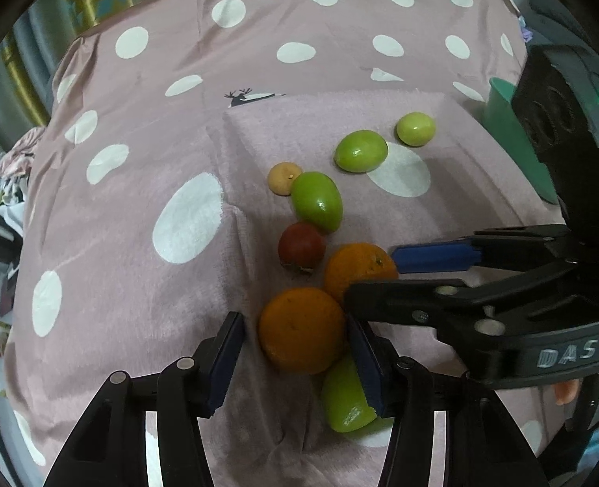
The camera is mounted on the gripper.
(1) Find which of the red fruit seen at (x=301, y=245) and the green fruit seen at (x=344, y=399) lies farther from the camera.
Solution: the red fruit
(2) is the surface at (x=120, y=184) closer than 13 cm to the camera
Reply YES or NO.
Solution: NO
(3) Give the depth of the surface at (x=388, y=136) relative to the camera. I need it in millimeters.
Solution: 225 mm
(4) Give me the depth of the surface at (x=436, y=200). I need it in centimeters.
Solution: 18.7 cm
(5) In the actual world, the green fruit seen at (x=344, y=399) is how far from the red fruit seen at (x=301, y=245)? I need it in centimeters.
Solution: 8.9 cm
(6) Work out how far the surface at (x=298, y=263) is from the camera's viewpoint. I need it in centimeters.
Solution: 14.4 cm
